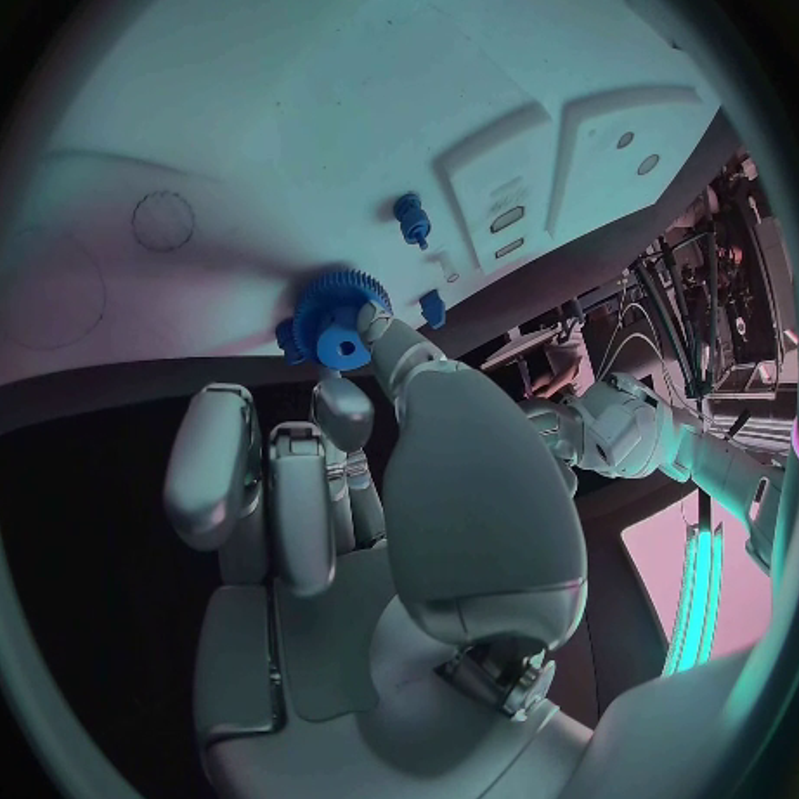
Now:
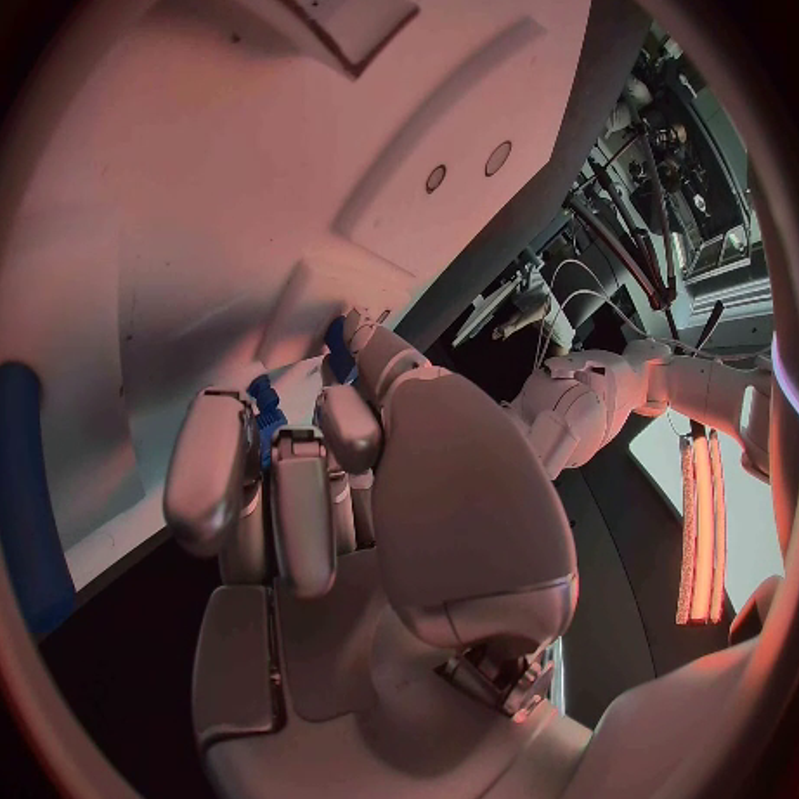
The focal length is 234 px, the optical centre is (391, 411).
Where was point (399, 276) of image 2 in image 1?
[548, 211]
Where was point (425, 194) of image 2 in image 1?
[612, 146]
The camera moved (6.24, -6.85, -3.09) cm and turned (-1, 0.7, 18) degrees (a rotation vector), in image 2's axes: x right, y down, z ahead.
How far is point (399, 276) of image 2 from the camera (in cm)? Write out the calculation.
Match in image 1: (548, 211)
Lens distortion: too large to triangulate
Depth by eye ≈ 14.8 cm
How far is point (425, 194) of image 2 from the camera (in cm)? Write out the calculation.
Match in image 1: (612, 146)
Lens distortion: too large to triangulate
Depth by eye ≈ 8.9 cm
